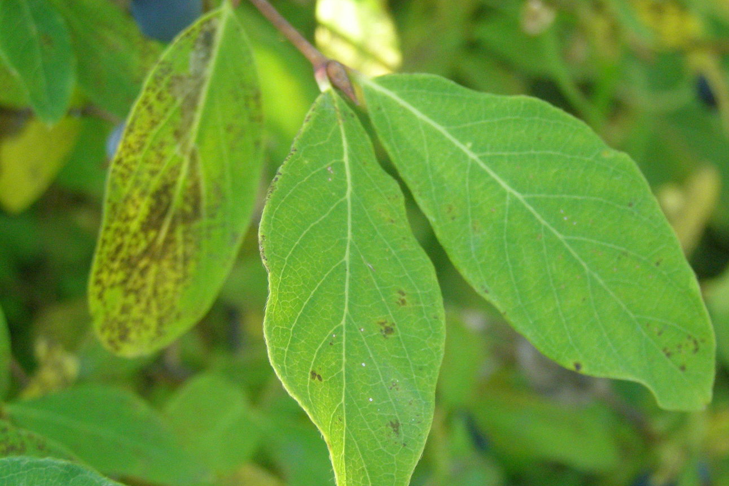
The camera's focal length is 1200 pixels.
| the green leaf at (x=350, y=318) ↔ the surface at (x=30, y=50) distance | 65 millimetres. |
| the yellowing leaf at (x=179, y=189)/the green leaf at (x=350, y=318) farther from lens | The yellowing leaf. |
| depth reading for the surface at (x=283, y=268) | 137 millimetres. |
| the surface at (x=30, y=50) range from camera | 168 millimetres. |
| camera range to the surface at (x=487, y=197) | 153 millimetres. |
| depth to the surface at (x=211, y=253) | 173 millimetres. |
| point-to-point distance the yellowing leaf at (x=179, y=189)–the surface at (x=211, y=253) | 10 millimetres. |
